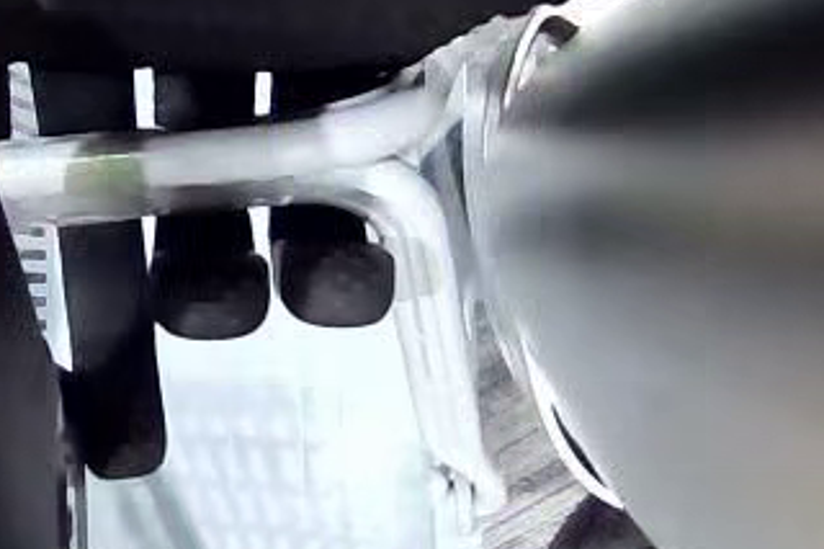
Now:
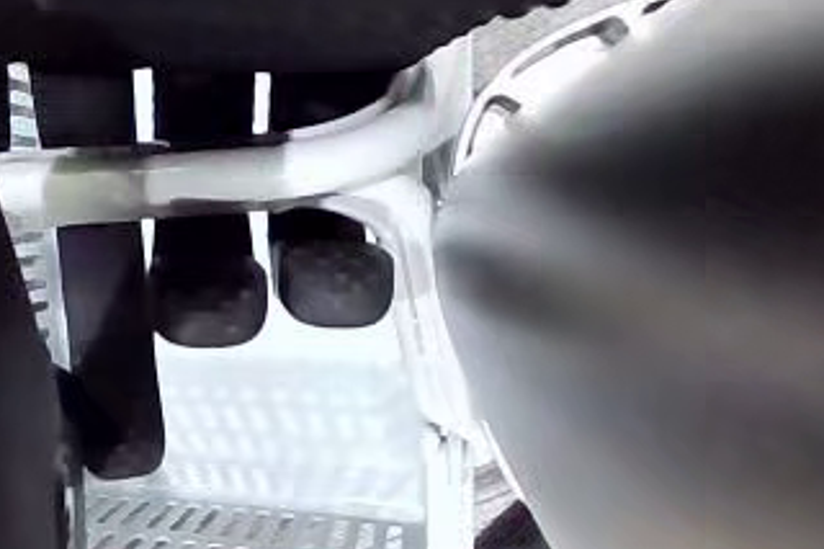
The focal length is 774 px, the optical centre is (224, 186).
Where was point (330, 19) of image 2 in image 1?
on the gripper
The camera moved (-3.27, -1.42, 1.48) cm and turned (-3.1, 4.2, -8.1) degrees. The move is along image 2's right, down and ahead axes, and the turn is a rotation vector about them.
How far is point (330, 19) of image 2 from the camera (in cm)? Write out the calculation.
In image 1: it moves with the camera, so can't triangulate
Estimated depth ~ 6.9 cm
